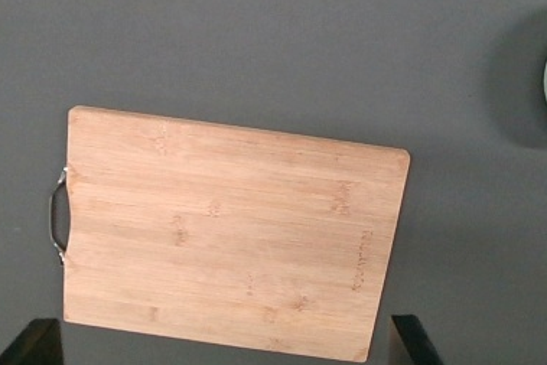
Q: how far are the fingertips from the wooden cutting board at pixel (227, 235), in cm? 40 cm
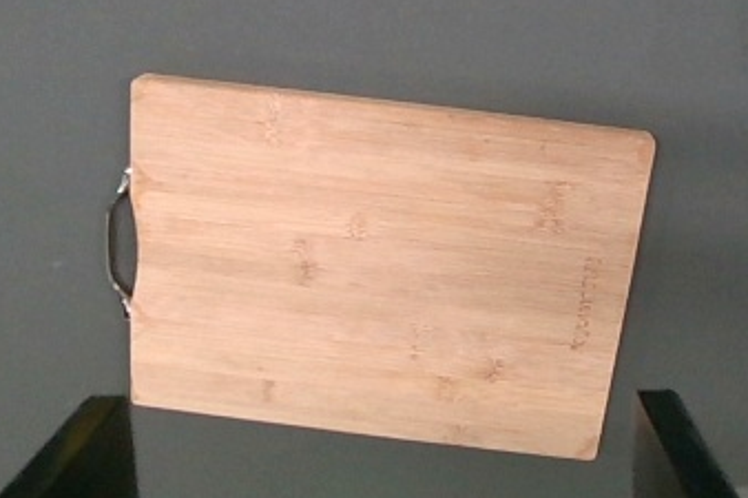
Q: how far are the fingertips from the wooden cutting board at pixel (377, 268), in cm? 40 cm
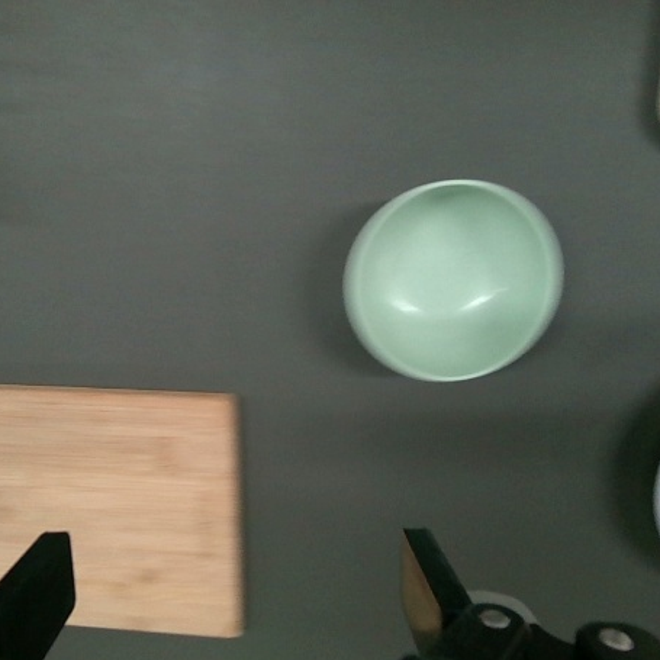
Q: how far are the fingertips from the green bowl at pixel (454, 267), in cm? 31 cm
